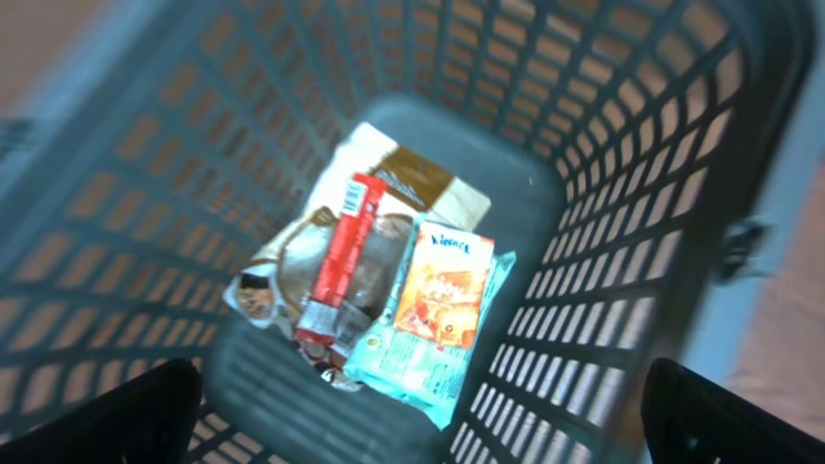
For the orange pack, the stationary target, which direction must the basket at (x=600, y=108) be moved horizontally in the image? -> left
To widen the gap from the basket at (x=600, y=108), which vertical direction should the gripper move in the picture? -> down
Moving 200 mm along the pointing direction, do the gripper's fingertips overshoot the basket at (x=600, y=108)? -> no
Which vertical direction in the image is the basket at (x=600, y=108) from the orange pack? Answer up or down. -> up
